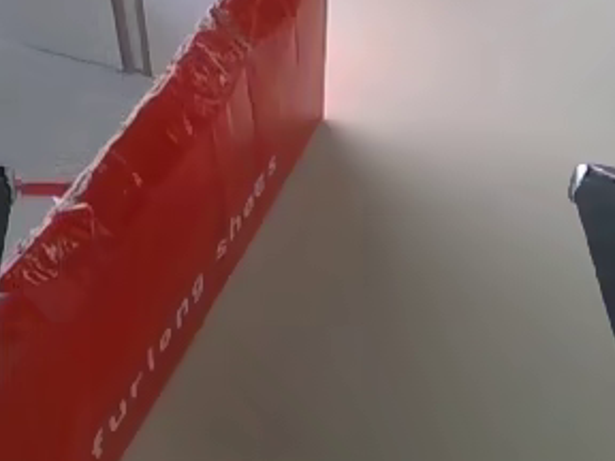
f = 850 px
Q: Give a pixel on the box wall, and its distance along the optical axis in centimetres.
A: (184, 176), 20.1 cm
